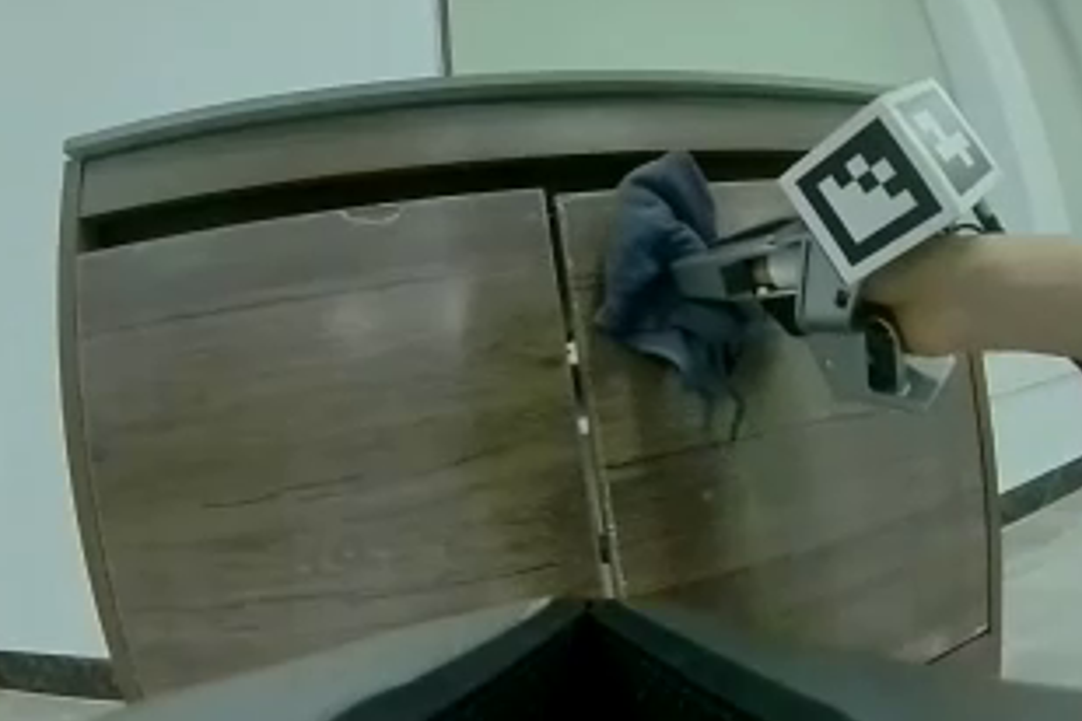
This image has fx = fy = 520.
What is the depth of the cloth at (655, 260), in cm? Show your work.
Actual size ≈ 17.0 cm
Opposite edges: (623, 179), (711, 400)
Apparent size = √((711 - 623)² + (400 - 179)²) = 238 px
Distance from the camera = focal length · actual size / apparent size = 520 · 17.0 / 238 = 37.1 cm
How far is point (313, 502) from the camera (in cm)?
32.4
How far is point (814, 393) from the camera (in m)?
0.392
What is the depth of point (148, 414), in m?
0.305
